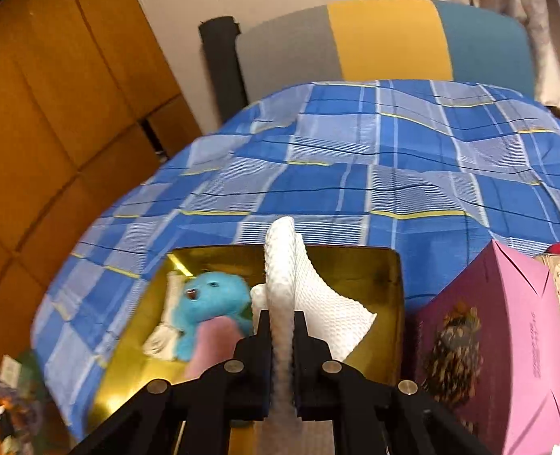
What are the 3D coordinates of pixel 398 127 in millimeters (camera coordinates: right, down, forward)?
(241, -211, 441)

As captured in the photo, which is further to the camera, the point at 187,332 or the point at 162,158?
the point at 162,158

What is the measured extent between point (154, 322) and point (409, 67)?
926 millimetres

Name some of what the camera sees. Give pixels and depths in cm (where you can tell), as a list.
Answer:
- white waffle-weave cloth (314, 304): 14.5 cm
- purple box (500, 357)

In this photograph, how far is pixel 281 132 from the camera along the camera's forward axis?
0.54 meters

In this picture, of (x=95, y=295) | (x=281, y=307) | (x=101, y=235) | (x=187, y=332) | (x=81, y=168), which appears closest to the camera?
(x=281, y=307)

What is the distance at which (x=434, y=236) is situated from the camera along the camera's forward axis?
24.6 cm

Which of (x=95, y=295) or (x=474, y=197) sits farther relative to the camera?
(x=95, y=295)

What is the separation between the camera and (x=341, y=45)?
0.65m

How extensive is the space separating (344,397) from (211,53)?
1203 mm

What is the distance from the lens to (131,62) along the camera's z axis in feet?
2.77

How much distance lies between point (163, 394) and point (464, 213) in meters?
0.33

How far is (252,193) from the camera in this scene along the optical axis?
431 millimetres

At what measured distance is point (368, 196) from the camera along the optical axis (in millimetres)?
331

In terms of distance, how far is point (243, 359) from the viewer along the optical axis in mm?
83

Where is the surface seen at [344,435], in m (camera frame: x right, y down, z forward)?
(0.016, 0.051, 0.044)

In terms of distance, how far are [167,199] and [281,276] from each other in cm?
51.7

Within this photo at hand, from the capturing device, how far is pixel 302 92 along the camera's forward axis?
58.9 centimetres
